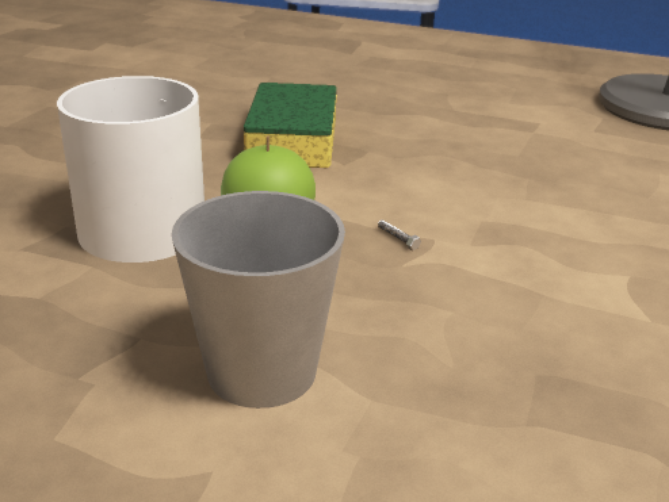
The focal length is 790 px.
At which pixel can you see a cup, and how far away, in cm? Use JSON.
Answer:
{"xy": [259, 310], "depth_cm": 36.2}

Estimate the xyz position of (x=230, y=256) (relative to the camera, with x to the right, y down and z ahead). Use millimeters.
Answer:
(-56, 3, 426)

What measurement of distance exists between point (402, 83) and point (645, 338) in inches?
18.22

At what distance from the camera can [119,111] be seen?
553mm

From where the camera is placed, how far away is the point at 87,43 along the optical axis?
0.940 metres

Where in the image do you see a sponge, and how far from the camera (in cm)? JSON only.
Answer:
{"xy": [294, 119], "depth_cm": 65.4}

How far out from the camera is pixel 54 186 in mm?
614

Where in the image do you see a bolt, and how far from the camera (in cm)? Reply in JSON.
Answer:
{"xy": [401, 236], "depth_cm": 55.0}

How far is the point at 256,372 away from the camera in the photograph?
0.388 m

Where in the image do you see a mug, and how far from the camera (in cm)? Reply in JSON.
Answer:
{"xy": [132, 163], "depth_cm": 48.5}

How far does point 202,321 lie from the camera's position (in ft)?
1.248

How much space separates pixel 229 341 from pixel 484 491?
5.40 inches

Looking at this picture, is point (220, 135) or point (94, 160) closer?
point (94, 160)

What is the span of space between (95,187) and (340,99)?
0.362m

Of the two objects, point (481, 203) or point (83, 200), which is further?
point (481, 203)

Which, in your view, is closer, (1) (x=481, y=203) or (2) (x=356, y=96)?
(1) (x=481, y=203)

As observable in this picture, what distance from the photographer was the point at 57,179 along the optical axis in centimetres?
62.4

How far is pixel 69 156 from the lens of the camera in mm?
498

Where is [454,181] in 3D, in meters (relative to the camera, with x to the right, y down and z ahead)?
(0.098, -0.056, 0.641)

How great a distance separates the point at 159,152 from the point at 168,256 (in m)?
0.076

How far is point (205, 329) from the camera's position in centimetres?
38.3
